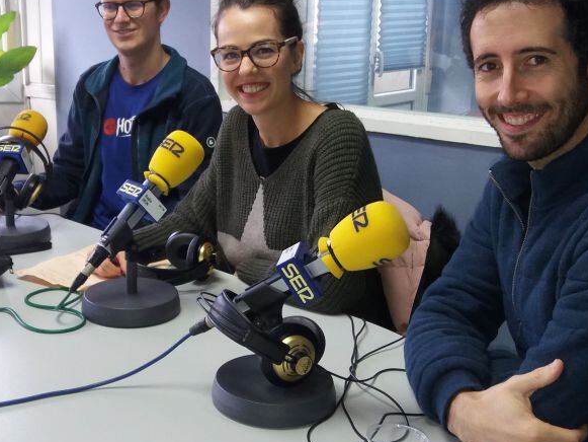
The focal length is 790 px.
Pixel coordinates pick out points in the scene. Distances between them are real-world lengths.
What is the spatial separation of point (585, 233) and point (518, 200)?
18 cm

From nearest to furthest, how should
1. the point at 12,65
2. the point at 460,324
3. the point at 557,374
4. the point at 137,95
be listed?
the point at 557,374 → the point at 460,324 → the point at 137,95 → the point at 12,65

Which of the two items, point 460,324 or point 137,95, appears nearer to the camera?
point 460,324

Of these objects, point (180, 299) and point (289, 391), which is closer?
point (289, 391)

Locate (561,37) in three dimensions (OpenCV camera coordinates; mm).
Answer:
(394, -272, 1185)

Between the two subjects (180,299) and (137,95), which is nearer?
(180,299)

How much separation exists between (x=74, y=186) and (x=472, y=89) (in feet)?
4.39

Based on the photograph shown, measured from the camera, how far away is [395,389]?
124 centimetres

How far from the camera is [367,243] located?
1.07m

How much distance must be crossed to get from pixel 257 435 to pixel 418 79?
197cm

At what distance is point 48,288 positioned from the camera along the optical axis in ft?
5.15

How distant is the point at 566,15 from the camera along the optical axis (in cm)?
118

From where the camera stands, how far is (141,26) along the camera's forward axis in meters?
2.23

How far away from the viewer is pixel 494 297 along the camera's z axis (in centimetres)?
137

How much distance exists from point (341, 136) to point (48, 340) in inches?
27.9

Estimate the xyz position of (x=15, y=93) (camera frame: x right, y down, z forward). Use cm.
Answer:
(-144, -66, 396)

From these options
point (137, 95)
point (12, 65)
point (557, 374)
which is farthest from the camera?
point (12, 65)

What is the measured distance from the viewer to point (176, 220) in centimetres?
179

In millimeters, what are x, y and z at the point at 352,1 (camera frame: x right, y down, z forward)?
(217, -816, 2918)

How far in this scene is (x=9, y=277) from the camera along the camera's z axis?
5.37 feet

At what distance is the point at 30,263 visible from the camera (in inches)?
67.8

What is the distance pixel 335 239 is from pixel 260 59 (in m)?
0.72

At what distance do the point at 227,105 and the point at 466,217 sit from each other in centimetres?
110
